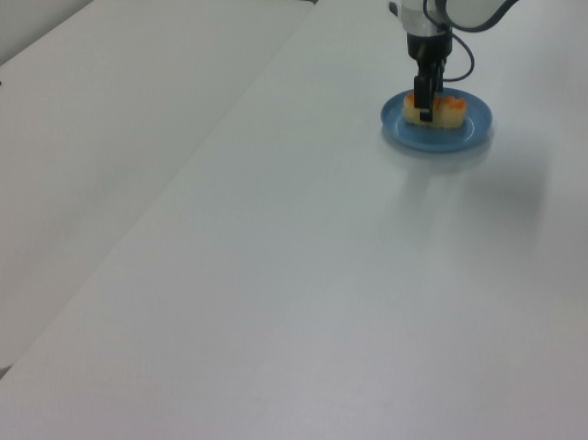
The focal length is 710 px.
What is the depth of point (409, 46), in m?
1.19
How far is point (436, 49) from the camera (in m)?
1.16
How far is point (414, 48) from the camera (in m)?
1.18
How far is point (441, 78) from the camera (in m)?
1.29
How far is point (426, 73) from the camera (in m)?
1.19
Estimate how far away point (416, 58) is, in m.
1.19
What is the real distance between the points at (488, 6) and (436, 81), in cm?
24.2
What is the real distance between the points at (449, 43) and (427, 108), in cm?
11.3
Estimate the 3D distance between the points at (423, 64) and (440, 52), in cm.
3.3
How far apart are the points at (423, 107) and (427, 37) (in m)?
0.12
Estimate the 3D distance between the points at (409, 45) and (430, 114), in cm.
12.9
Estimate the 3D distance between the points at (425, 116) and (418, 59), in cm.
10.5
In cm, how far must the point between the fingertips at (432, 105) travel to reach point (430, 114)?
5.3
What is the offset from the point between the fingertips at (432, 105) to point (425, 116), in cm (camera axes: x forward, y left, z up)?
-5.0, 2.1, -2.2
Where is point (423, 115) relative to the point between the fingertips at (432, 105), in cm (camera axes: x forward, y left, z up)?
-5.1, 2.4, -2.0
